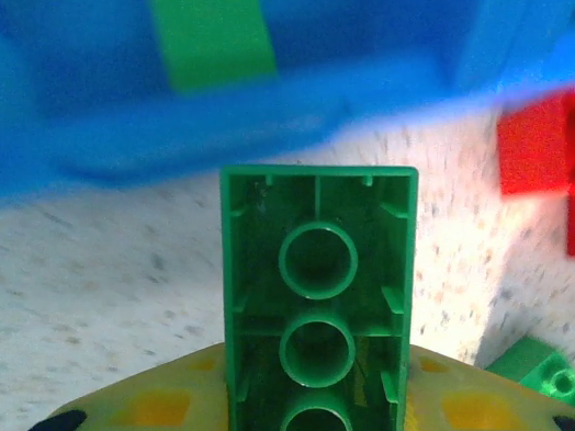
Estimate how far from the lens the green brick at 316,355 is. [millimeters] 83 millimeters.
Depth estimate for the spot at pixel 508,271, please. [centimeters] 16.7 centimeters.
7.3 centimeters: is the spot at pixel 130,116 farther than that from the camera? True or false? True.
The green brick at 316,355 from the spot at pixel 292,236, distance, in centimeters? 2.6 centimeters.
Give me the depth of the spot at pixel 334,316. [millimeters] 76 millimeters.
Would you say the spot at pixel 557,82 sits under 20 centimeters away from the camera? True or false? True.
